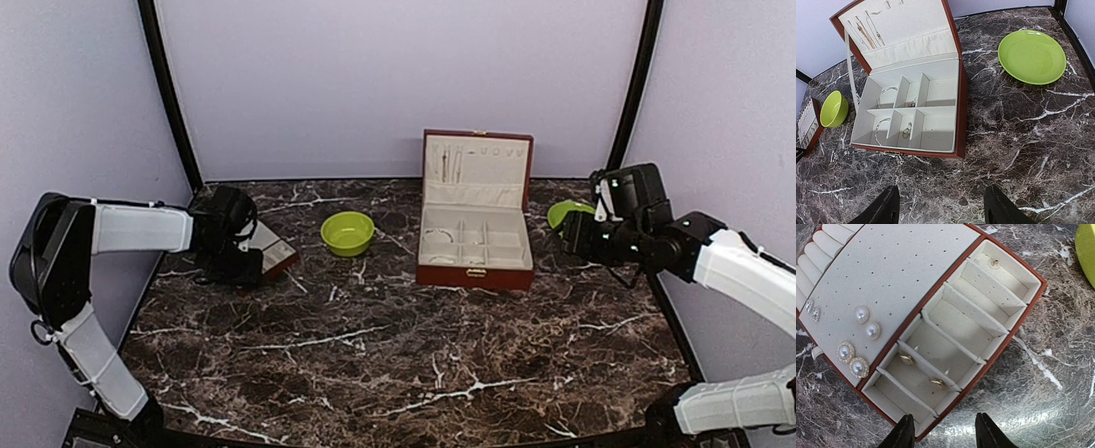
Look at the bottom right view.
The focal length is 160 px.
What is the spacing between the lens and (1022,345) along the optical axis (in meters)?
0.121

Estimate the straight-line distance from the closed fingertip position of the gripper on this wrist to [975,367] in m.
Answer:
0.042

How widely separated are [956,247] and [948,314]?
51 millimetres

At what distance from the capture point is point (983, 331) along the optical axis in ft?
0.397

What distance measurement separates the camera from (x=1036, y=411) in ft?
0.391

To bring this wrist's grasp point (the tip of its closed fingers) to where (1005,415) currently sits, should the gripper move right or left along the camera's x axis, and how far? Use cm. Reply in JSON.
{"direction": "right", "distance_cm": 5.4}

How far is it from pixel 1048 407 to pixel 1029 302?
0.331 feet

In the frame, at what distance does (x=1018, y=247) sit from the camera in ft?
0.402

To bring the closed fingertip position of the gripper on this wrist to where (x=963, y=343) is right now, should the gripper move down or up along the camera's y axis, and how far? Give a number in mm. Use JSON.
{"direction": "up", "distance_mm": 49}

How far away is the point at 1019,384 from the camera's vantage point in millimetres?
121

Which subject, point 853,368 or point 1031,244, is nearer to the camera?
point 853,368

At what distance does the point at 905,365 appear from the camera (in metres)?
0.122

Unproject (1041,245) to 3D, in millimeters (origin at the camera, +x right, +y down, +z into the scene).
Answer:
(101, -92, 121)

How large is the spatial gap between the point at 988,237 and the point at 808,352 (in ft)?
0.657

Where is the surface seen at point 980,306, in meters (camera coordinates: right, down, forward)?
(0.031, -0.024, 0.122)

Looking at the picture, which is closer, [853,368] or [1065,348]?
[853,368]

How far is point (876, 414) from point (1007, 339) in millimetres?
125

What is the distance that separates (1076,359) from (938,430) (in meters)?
0.147

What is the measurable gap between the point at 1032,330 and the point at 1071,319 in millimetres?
50

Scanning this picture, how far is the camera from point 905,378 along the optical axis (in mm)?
122

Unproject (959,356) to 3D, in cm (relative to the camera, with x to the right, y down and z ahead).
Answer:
(1.4, 1.6, 12.3)

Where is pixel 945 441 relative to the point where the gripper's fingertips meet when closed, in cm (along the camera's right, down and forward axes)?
(0.1, 3.9, 3.0)

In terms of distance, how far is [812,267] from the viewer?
10.7 centimetres

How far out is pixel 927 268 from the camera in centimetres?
10.2
